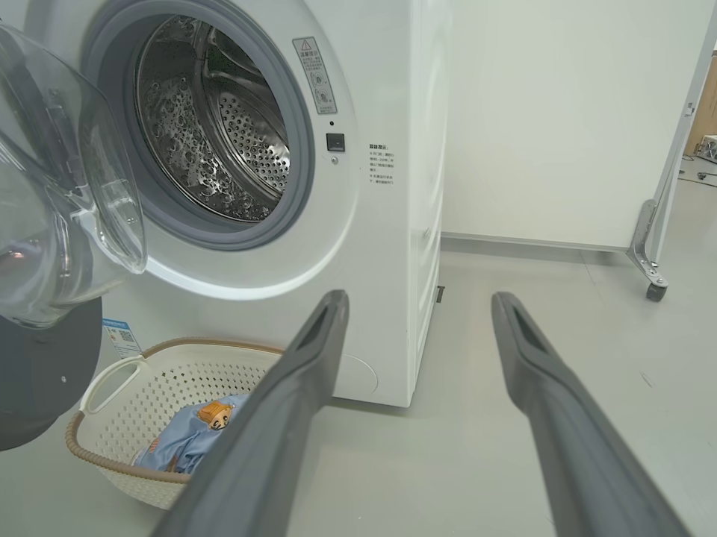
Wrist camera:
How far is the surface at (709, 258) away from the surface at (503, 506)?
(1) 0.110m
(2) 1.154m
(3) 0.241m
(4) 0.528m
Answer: 2
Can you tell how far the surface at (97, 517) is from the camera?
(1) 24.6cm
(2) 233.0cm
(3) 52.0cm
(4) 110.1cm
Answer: 3
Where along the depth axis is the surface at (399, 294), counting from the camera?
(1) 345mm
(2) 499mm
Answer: 2
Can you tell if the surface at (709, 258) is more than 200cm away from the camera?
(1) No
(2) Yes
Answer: 1
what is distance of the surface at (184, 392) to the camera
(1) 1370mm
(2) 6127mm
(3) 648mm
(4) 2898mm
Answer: 3
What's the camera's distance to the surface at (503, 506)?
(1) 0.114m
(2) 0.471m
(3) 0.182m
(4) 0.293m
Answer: 2
